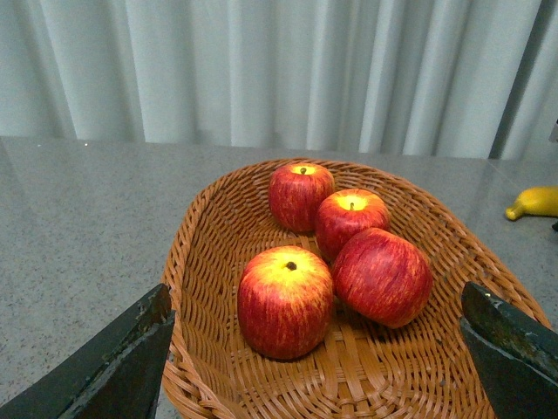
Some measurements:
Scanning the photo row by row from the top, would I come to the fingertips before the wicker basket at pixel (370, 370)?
Yes.
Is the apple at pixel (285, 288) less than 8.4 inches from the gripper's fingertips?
Yes.
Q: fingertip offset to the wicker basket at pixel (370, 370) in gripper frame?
2.1 inches right, 5.6 inches down and 2.8 inches forward.
